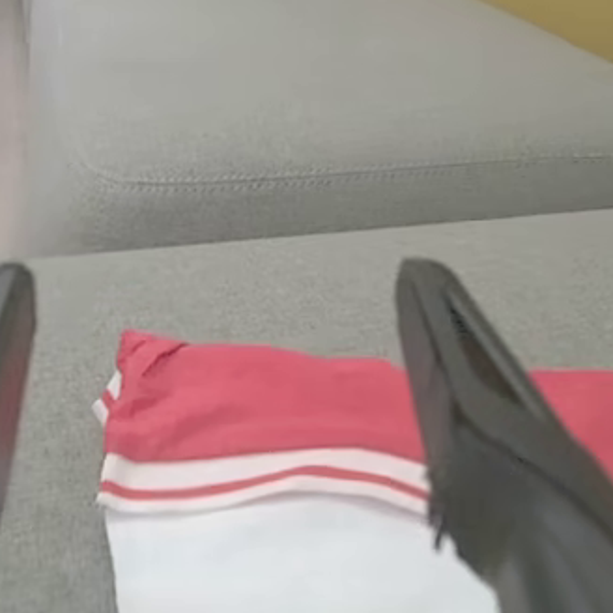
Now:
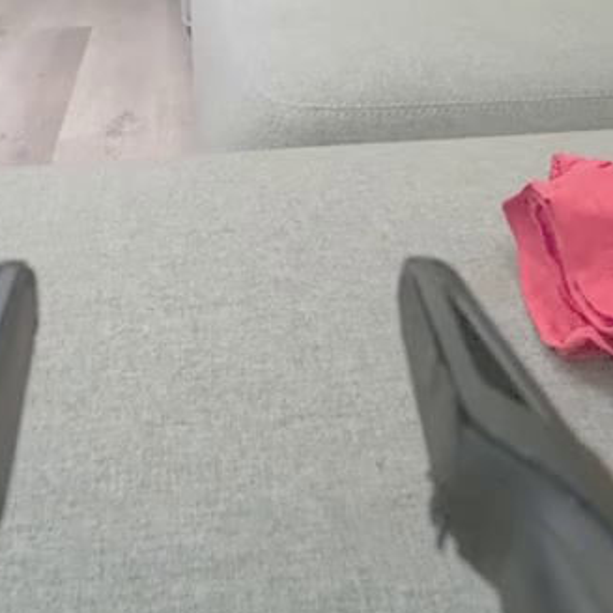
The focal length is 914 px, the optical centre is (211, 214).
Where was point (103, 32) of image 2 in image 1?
out of view
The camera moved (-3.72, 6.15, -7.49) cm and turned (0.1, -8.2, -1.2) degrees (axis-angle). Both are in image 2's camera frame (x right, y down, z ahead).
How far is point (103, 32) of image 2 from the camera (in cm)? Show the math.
Same point in image 1: out of view, so can't triangulate
Estimated depth: about 235.7 cm
